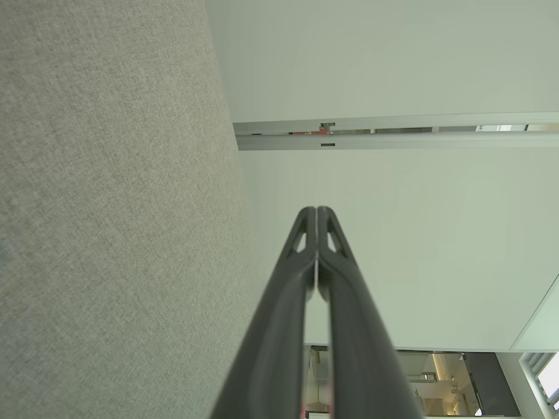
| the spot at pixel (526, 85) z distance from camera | 566 millimetres. |
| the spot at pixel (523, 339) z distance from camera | 1029 millimetres. |
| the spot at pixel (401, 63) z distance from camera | 582 millimetres. |
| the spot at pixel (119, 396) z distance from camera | 196 millimetres. |
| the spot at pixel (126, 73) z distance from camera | 198 millimetres. |
